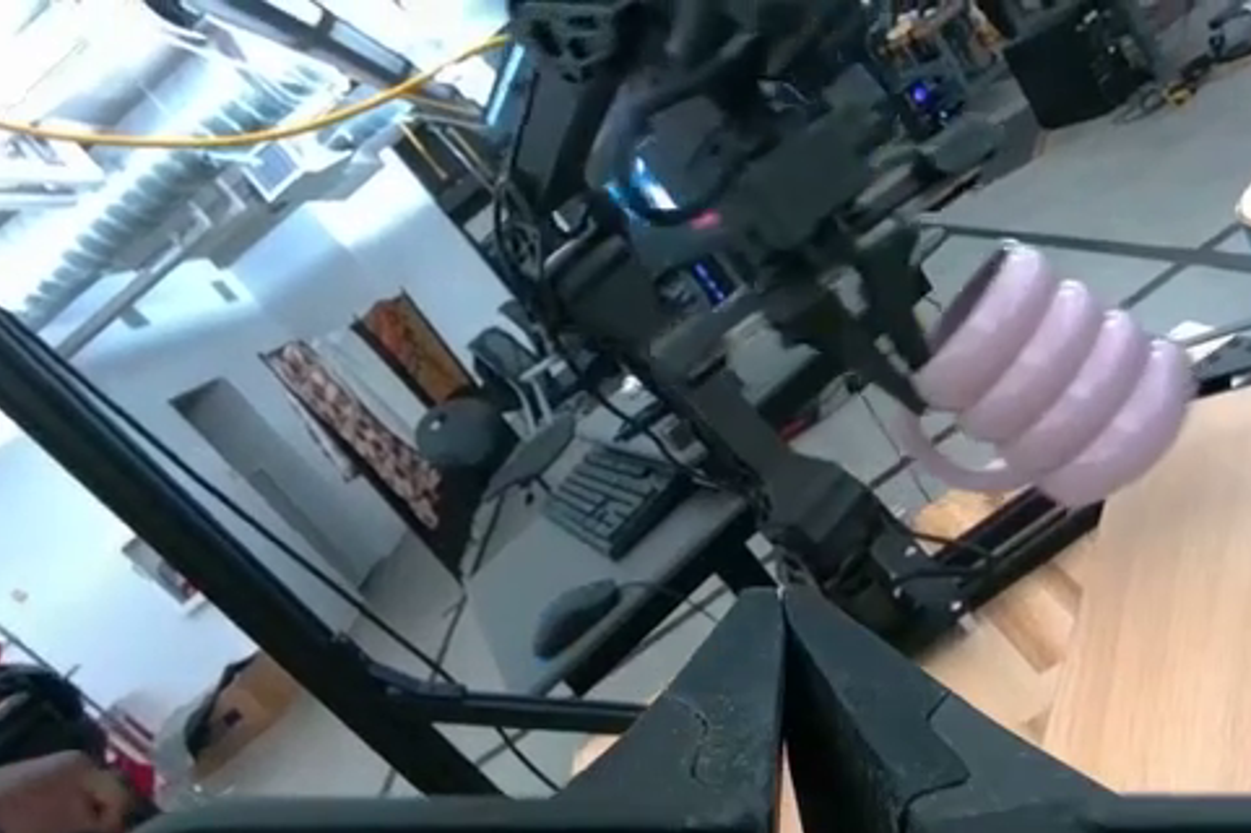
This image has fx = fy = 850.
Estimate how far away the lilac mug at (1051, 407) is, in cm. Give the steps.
Physical size ≈ 11.0 cm
Endpoints: (937, 330), (1144, 470)
Size in pixels = √((1144 - 937)² + (470 - 330)²) = 250 px
Depth = focal length × physical size / size in pixels = 850 × 11.0 / 250 = 37.4 cm
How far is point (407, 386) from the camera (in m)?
5.154
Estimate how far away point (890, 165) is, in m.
0.366
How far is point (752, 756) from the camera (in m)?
0.063
